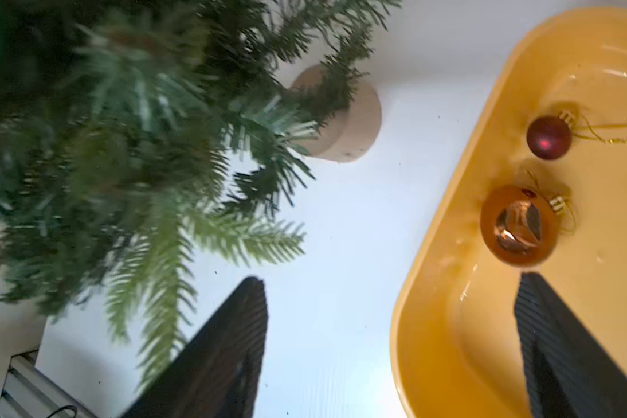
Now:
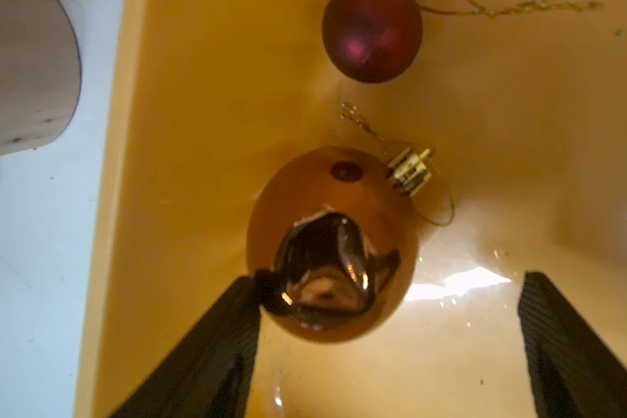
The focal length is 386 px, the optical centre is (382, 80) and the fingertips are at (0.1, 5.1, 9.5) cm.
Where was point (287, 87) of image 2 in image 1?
[505, 153]
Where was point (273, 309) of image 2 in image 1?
[488, 242]
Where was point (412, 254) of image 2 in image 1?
[554, 234]
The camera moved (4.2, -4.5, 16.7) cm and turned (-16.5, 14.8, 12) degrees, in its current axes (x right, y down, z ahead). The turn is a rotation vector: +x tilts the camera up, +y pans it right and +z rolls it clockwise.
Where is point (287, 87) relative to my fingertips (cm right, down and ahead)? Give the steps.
Match in image 1: (505, 153)
Lens distortion: small
With the camera's turn undone = (505, 153) rotated by (16.5, -14.8, -12) degrees = (401, 25)
Parallax in x = 401 − 287 = 114 px
Pixels from centre = 401 − 382 = 19 px
Depth = (focal length × move right − pixels from centre × move ahead) ÷ parallax = (386 × 4.2 − 19 × 16.7) ÷ 114 = (1621.2 − 317.3) ÷ 114 = 1303.9 ÷ 114 = 11.4 cm
Right of the camera = (x − centre x) × depth ÷ focal length = (287 − 382) × 11.4 ÷ 386 = -2.8 cm
Down from the camera = (y − centre y) × depth ÷ focal length = (87 − 80) × 11.4 ÷ 386 = 0.2 cm
Offset = (right, down, depth) − fingertips = (-2.8, 0.2, 11.4) − (0.1, 5.1, 9.5) = (-2.9, -4.9, 1.9) cm
Would closing now pinch that exact spot? no
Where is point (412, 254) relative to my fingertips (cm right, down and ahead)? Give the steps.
Match in image 1: (554, 234)
Lens distortion: small
With the camera's turn undone = (554, 234) rotated by (16.5, -14.8, -12) degrees = (452, 85)
Parallax in y = 85 − 254 = -169 px
Pixels from centre = 85 − 80 = 5 px
Depth = (focal length × move down − pixels from centre × move ahead) ÷ parallax = (386 × (-4.5) − 5 × 16.7) ÷ (-169) = (-1737 − 83.5) ÷ (-169) = -1820.5 ÷ (-169) = 10.8 cm
Right of the camera ≈ 0.9 cm
Down from the camera ≈ 4.5 cm
Offset = (right, down, depth) − fingertips = (0.9, 4.5, 10.8) − (0.1, 5.1, 9.5) = (0.8, -0.6, 1.3) cm
Would closing now pinch that exact spot? maybe
